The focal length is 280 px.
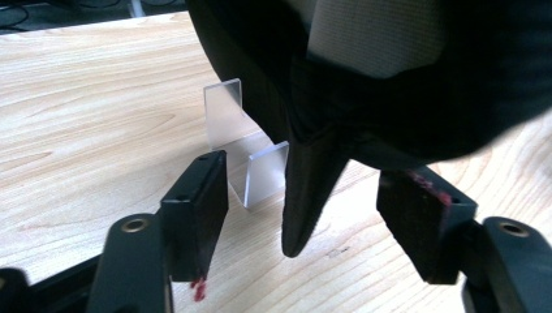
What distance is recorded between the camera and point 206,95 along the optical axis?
18.9cm

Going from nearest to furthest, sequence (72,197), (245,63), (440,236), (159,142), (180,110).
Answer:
(440,236) < (245,63) < (72,197) < (159,142) < (180,110)

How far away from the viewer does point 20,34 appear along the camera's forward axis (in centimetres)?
28.6

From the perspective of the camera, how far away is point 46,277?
0.168 m

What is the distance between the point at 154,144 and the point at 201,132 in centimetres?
4.0

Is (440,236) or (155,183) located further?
(155,183)

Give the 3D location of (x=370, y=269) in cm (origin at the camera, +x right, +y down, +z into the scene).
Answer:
(6.7, 7.9, 20.0)

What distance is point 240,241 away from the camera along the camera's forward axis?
0.198 meters

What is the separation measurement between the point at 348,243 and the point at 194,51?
255 mm

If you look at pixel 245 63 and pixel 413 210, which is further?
pixel 245 63

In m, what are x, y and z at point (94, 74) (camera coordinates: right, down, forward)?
(-0.177, -0.080, 0.270)

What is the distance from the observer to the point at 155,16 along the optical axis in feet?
1.116

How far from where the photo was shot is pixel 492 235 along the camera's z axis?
6.1 cm

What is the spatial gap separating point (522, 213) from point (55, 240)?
369 mm

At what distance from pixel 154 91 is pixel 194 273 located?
0.777 feet

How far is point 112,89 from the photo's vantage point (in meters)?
0.262

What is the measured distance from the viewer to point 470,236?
69 millimetres
